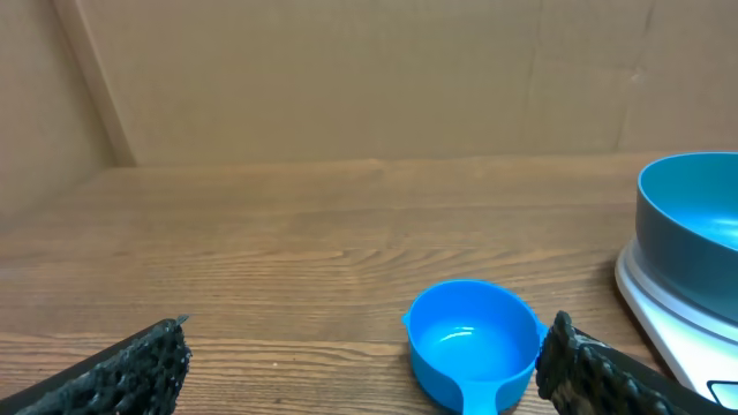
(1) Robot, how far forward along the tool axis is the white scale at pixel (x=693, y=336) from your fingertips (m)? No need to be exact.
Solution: Estimated 0.12 meters.
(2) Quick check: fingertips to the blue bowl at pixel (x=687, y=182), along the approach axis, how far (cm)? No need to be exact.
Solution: Still 23 centimeters.
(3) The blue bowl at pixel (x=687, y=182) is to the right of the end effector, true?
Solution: Yep
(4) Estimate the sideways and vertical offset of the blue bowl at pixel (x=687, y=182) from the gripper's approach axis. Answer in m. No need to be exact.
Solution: The sideways and vertical offset from the gripper's axis to the blue bowl at pixel (x=687, y=182) is 0.27 meters to the right and 0.05 meters down.
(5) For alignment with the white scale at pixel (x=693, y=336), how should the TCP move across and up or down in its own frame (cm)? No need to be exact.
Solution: The gripper should go 22 centimeters to the right and 12 centimeters down.
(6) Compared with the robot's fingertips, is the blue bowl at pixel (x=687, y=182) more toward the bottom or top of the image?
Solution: The blue bowl at pixel (x=687, y=182) is nearer the top of the image than the robot's fingertips.
